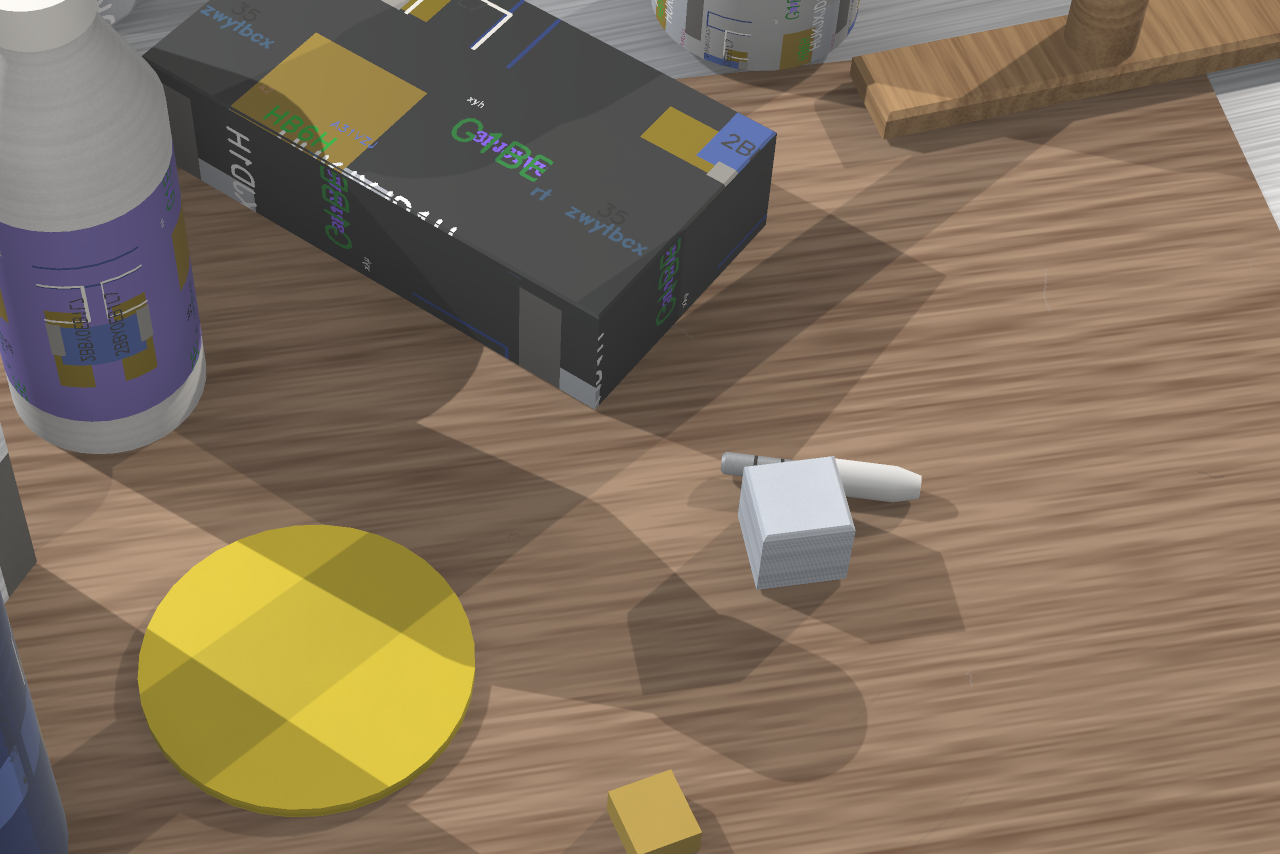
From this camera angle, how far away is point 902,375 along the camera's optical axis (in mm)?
727

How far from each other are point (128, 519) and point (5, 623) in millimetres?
146

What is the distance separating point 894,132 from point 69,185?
281 millimetres

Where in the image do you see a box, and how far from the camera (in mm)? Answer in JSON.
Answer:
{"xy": [475, 166], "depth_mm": 714}

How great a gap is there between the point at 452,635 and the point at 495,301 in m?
0.10

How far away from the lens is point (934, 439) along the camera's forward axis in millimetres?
713

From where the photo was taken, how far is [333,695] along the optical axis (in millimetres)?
648

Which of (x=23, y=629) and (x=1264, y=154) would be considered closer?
(x=23, y=629)

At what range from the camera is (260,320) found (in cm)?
72.9

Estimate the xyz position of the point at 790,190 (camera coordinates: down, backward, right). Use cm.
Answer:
(-7.3, -77.1, 4.7)

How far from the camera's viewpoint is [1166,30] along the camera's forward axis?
80.5 cm

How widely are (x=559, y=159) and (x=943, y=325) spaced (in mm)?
125

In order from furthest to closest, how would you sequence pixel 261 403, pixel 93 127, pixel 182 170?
pixel 182 170, pixel 261 403, pixel 93 127

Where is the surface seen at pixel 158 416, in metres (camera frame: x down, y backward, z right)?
(-0.003, -0.694, -0.135)

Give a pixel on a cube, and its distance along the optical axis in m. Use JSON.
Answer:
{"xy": [795, 522], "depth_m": 0.662}

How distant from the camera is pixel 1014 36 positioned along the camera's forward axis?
80.0 centimetres

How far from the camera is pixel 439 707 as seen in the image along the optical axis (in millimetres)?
647

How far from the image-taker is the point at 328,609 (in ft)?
2.18
